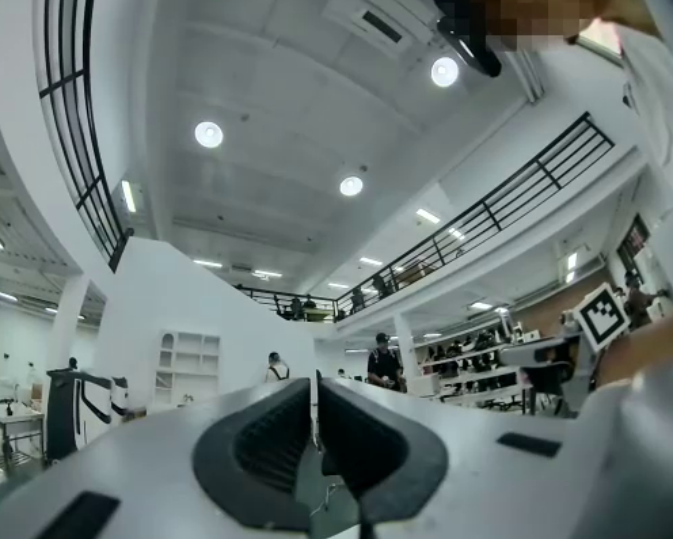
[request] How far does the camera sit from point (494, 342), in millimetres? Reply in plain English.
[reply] Point (494, 342) lies at roughly 3151 mm from the camera.
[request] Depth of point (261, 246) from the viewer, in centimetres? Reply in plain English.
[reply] Point (261, 246) sits 721.7 cm from the camera.
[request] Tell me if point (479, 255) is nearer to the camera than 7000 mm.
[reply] yep
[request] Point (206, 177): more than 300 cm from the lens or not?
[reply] yep
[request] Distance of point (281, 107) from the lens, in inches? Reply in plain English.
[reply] Measured from the camera, point (281, 107) is 142.0 in away.
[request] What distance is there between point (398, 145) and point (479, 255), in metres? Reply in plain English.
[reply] The distance from point (398, 145) to point (479, 255) is 3.322 m.
